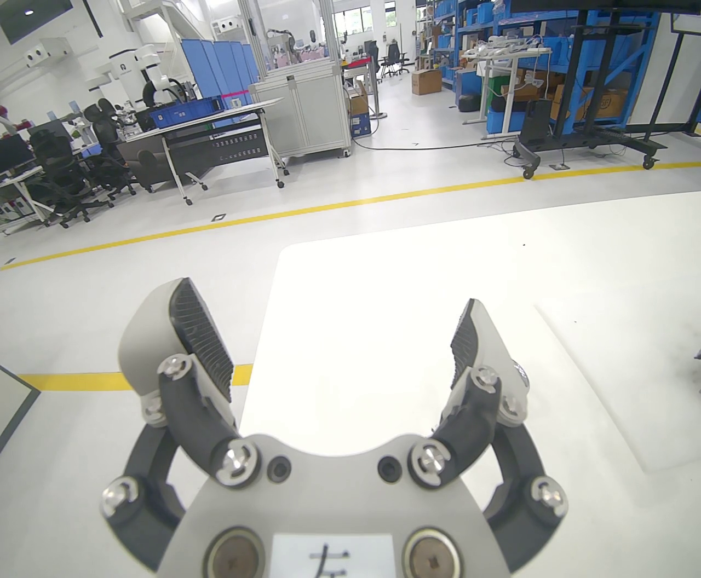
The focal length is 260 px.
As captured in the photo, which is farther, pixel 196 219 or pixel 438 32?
pixel 438 32

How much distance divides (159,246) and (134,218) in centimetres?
100.5

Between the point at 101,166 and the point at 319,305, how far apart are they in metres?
4.499

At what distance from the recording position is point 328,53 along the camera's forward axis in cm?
234.4

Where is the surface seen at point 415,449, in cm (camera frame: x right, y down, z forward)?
(1.8, 3.8, 6.0)

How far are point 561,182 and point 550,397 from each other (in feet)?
7.236

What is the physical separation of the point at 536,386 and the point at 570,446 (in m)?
0.058

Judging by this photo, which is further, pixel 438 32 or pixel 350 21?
pixel 350 21

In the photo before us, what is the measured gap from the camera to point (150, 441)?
7.3 cm

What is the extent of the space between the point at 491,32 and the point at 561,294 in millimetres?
4503

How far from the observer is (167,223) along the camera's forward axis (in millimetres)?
2445

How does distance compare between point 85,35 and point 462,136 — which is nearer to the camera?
point 462,136

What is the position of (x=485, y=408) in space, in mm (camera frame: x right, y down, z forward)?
(42, 34, 74)

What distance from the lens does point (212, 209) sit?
2.454 metres

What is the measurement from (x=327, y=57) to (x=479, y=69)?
70.31 inches

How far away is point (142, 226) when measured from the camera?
2501 millimetres

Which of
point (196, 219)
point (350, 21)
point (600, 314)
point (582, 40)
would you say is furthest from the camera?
point (350, 21)

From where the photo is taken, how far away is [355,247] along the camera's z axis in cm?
46.7

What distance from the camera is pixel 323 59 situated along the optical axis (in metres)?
2.357

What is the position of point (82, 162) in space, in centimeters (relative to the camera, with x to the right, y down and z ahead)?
(-341.0, -167.5, 322.0)

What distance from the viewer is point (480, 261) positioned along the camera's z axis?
15.46 inches

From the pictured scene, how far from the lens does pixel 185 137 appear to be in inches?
94.74

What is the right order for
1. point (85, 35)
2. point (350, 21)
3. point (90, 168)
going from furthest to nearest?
point (350, 21) → point (85, 35) → point (90, 168)
